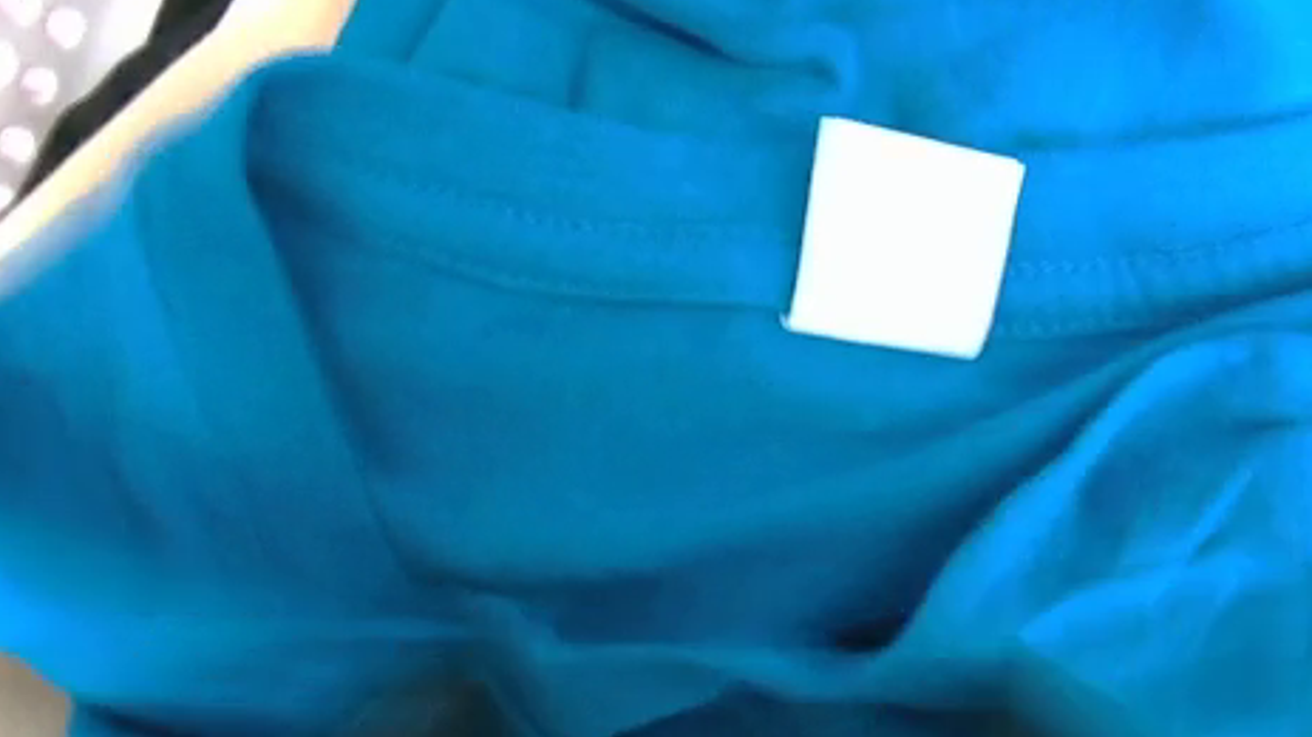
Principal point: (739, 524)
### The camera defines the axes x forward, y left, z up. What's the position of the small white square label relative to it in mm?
(131, -19, 34)

